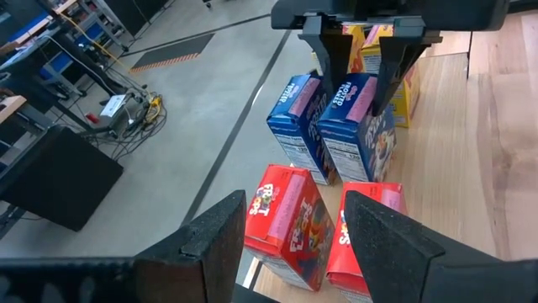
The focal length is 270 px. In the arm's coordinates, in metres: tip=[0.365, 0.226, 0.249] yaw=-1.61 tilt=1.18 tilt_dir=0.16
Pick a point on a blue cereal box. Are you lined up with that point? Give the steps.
Blue cereal box: at (357, 134)
Spot straight below the gripper: (348, 273)
Error right in the image ≈ 0.030 m
Error up in the image ≈ 0.115 m
Image right, in the arm's axes = (cos(yaw), sin(yaw)) = (cos(-1.61), sin(-1.61)) = (-0.039, -0.999)
Image up, in the arm's axes = (-sin(yaw), cos(yaw)) = (0.999, -0.039)
Move = error right × image right + error up × image up = 0.030 × (-0.039, -0.999) + 0.115 × (0.999, -0.039) = (0.114, -0.034) m
Goal = tip + move = (0.365, 0.226) + (0.114, -0.034) = (0.479, 0.192) m
Distance to move = √(0.114² + (-0.034)²) = 0.119 m
Lined up (within 0.02 m)? 0.119 ≥ 0.02, so no
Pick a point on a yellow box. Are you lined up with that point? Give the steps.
Yellow box: at (404, 99)
Spot straight below the gripper: (348, 273)
Error right in the image ≈ 0.092 m
Error up in the image ≈ 0.207 m
Image right, in the arm's axes = (cos(yaw), sin(yaw)) = (cos(-1.61), sin(-1.61)) = (-0.039, -0.999)
Image up, in the arm's axes = (-sin(yaw), cos(yaw)) = (0.999, -0.039)
Move = error right × image right + error up × image up = 0.092 × (-0.039, -0.999) + 0.207 × (0.999, -0.039) = (0.203, -0.100) m
Goal = tip + move = (0.365, 0.226) + (0.203, -0.100) = (0.568, 0.126) m
Distance to move = √(0.203² + (-0.100)²) = 0.226 m
Lined up (within 0.02 m)? 0.226 ≥ 0.02, so no
